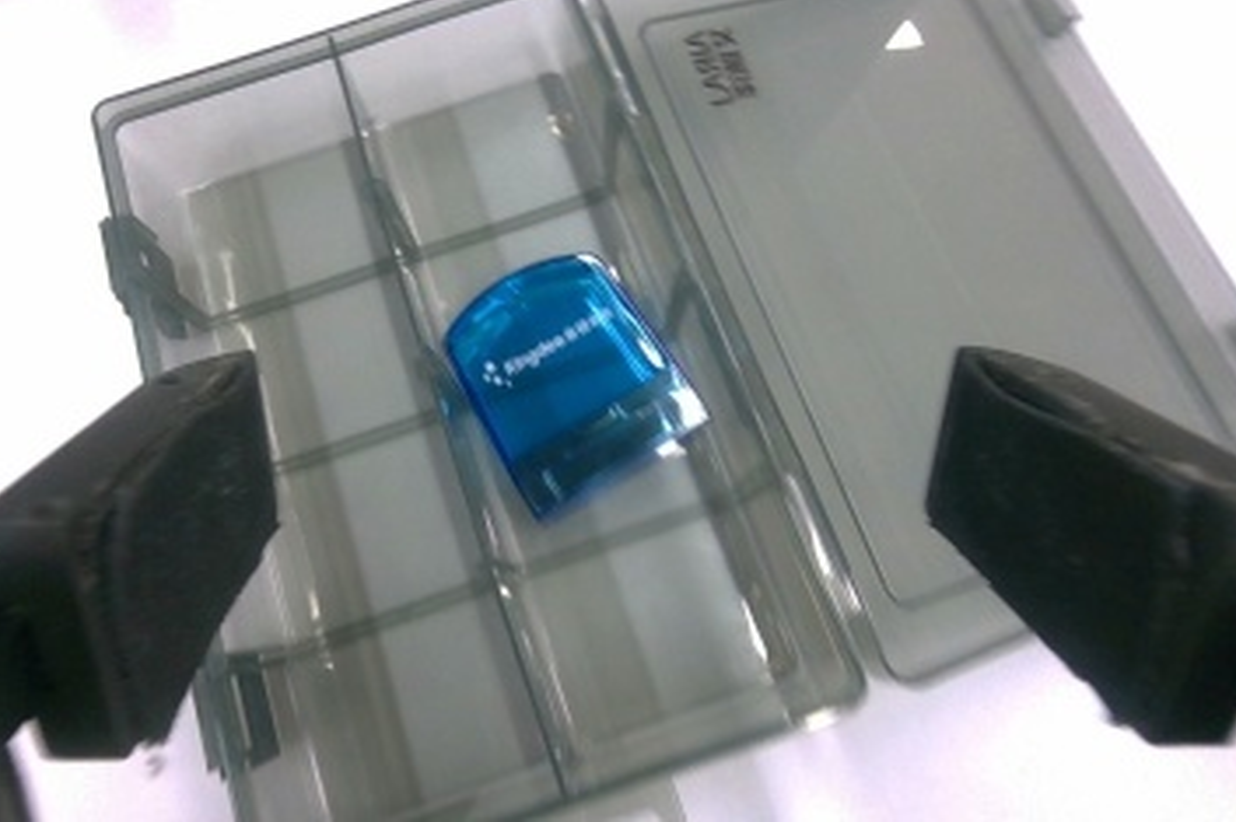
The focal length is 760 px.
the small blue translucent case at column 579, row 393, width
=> Somewhere near 4.7 centimetres.
